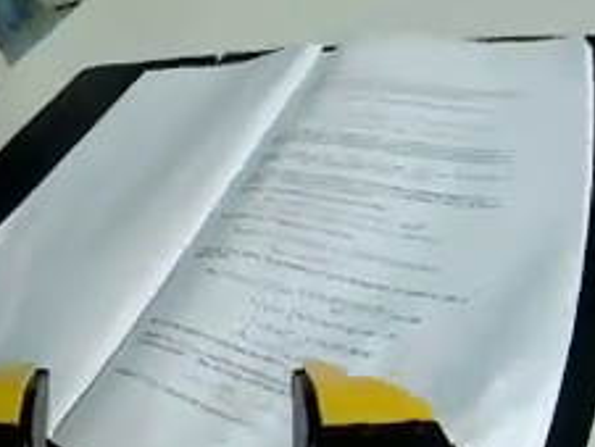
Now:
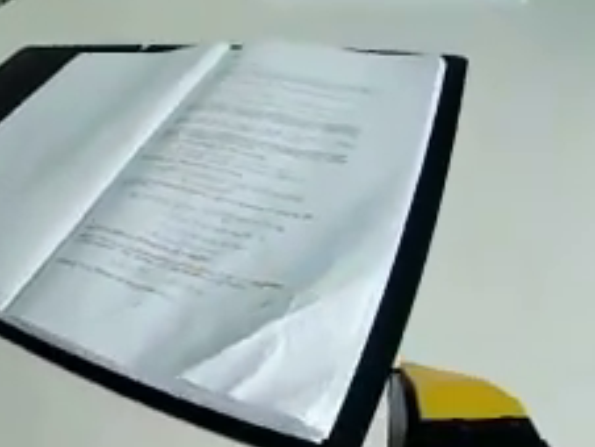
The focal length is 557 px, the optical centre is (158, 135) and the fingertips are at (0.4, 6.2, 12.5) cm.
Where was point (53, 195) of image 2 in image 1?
[120, 263]
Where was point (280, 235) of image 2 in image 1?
[416, 328]
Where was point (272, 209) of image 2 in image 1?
[400, 288]
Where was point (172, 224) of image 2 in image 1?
[263, 317]
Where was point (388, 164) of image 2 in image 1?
[550, 198]
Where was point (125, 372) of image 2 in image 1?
out of view
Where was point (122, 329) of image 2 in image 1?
out of view
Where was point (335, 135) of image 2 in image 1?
[476, 166]
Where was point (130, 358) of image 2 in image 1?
out of view
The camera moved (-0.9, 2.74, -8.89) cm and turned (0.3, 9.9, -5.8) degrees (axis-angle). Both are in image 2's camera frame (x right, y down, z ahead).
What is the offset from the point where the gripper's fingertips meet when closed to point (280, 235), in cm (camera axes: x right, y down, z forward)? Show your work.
Same point in image 1: (416, 328)
Lens distortion: too large to triangulate
Depth by eye ≈ 28.3 cm
Right of the camera ≈ 6.4 cm
Down from the camera ≈ 5.2 cm
From the fingertips = (right, down, depth) − fingertips = (6.4, 5.2, 28.3) − (0.4, 6.2, 12.5) = (6.0, -1.0, 15.8) cm
Between the fingers? no
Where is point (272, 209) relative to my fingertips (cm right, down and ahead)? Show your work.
Same point in image 1: (400, 288)
Lens distortion: too large to triangulate
Depth by eye ≈ 30.2 cm
Right of the camera = (x − centre x) × depth ÷ focal length = (272 − 158) × 30.2 ÷ 557 = 6.2 cm
Down from the camera = (y − centre y) × depth ÷ focal length = (209 − 135) × 30.2 ÷ 557 = 4.0 cm
From the fingertips = (right, down, depth) − fingertips = (6.2, 4.0, 30.2) − (0.4, 6.2, 12.5) = (5.8, -2.2, 17.7) cm
Between the fingers? no
